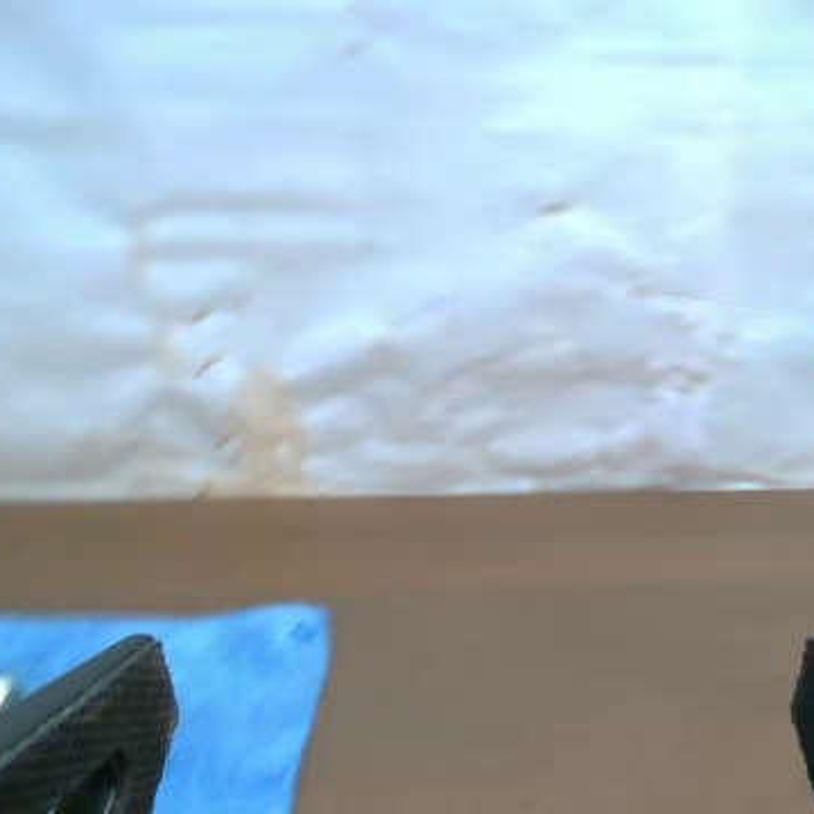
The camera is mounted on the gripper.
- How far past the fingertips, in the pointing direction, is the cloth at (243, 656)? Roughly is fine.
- 25 centimetres
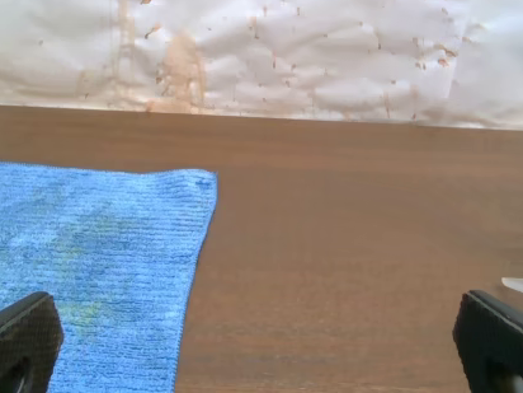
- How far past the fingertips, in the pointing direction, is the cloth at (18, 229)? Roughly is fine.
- 23 centimetres
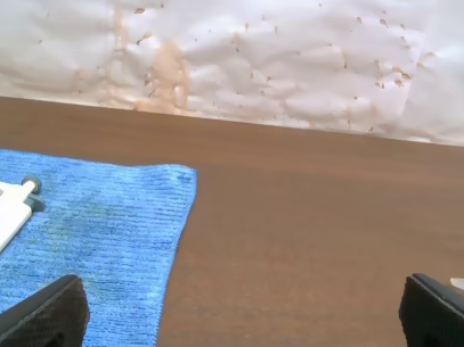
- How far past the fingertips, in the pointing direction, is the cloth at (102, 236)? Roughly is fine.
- 20 centimetres
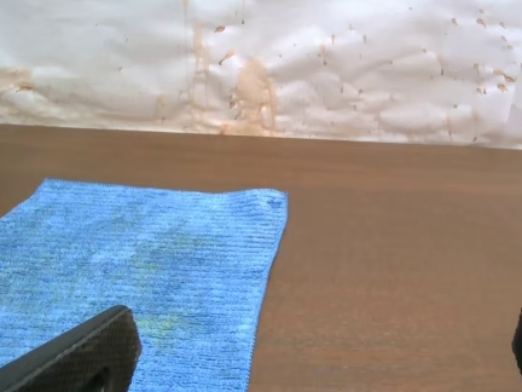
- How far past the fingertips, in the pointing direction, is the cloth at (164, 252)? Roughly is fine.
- 23 centimetres
